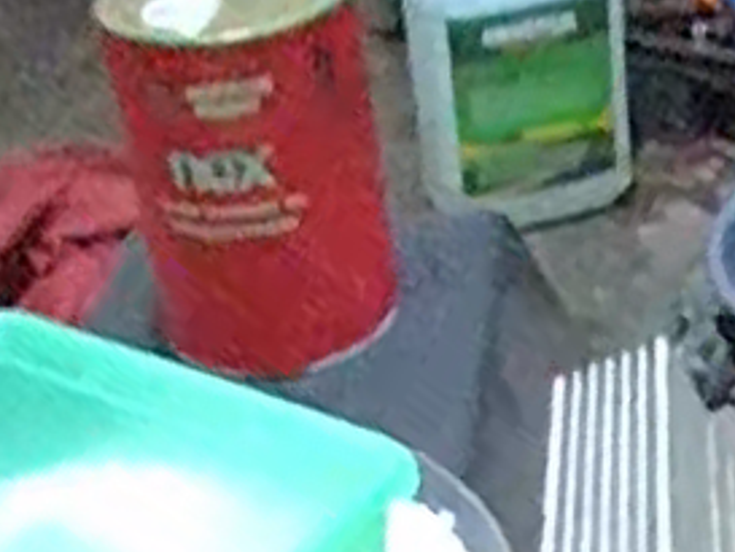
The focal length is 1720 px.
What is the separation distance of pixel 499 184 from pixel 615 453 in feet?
2.64

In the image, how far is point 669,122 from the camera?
1.60 metres

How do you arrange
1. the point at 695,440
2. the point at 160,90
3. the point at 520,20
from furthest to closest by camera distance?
the point at 520,20
the point at 695,440
the point at 160,90

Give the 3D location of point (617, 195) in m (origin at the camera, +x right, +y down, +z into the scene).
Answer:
(0.222, -0.072, 1.518)

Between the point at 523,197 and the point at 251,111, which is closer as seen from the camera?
the point at 251,111

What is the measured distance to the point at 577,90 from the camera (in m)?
1.47

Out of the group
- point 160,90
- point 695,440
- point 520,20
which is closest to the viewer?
point 160,90

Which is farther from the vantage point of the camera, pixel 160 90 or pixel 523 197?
pixel 523 197

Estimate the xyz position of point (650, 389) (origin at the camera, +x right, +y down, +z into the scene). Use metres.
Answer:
(0.118, 0.047, 0.713)

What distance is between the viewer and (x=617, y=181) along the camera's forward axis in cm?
151.6

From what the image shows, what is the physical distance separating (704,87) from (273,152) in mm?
1042

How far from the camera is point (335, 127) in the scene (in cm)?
66.8

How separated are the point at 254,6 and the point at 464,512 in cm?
22.3

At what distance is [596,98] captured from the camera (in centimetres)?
147.5

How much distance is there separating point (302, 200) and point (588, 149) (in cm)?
86.8

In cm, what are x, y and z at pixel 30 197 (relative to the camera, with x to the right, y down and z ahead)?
(-20.8, -4.8, 108.7)

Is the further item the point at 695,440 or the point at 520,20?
the point at 520,20

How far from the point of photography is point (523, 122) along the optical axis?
1.47 meters

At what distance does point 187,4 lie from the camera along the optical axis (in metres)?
0.63

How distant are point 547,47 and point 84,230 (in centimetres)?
50.1

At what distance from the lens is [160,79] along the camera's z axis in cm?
61.7

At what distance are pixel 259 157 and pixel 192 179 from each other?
26mm

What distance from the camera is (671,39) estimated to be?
5.364 feet
